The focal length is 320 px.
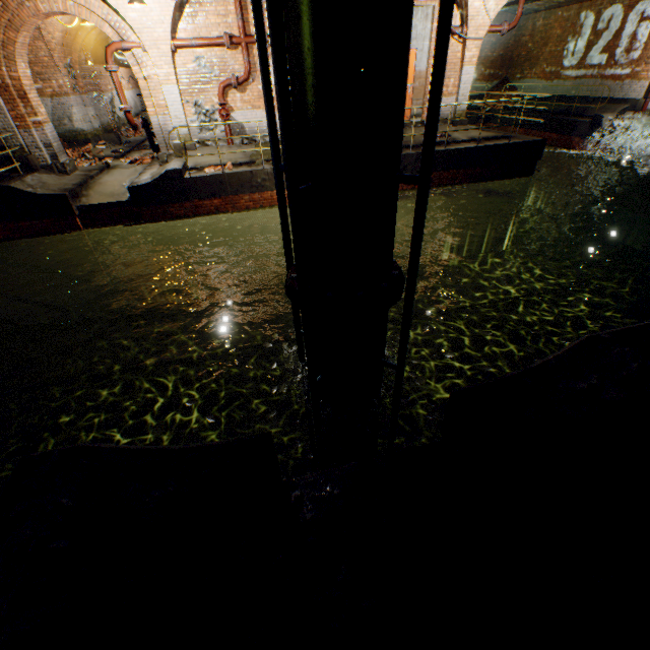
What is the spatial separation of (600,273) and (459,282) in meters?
6.20

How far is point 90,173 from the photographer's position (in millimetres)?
11523

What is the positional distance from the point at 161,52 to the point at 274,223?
5755 mm

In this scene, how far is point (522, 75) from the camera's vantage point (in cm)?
2023

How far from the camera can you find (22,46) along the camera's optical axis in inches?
370

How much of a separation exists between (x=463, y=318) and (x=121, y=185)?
1273cm

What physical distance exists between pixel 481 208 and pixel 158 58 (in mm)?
12144

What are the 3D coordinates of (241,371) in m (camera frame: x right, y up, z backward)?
(-2.73, -1.50, -10.58)

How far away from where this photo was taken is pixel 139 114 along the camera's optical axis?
22312 millimetres

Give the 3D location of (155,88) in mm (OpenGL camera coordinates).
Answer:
(-5321, 7430, -10227)

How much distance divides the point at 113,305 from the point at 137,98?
20251 millimetres

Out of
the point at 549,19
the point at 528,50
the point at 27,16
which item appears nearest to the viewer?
the point at 27,16

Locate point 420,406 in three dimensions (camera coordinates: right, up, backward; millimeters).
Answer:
(2676, -2280, -9062)

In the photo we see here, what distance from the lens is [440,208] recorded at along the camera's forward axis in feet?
41.1

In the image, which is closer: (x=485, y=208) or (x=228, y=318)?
(x=228, y=318)

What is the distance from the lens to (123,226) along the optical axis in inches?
403

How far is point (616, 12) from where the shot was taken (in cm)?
1488

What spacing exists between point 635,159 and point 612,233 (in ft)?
9.78

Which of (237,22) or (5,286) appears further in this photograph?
(5,286)

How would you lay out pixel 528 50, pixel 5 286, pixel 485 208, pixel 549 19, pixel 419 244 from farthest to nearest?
pixel 528 50 > pixel 549 19 > pixel 485 208 > pixel 5 286 > pixel 419 244

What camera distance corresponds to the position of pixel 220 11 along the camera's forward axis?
9.63 m

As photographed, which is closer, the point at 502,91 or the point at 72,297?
the point at 72,297

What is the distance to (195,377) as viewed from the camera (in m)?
10.6
